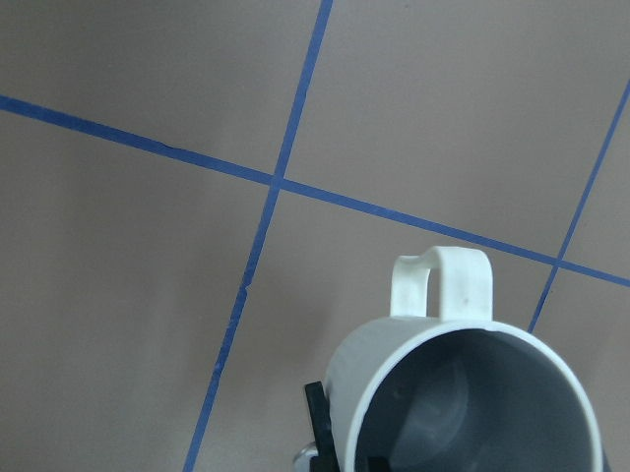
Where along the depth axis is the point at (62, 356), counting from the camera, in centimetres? 38.2 cm
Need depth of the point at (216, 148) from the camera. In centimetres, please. 38.5 cm
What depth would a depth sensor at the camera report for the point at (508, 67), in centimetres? 47.5 cm
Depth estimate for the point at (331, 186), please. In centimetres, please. 43.4 cm
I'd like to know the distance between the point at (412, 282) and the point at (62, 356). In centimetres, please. 31.3 cm
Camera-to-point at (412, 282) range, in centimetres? 22.3 cm
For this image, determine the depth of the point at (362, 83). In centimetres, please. 41.8 cm
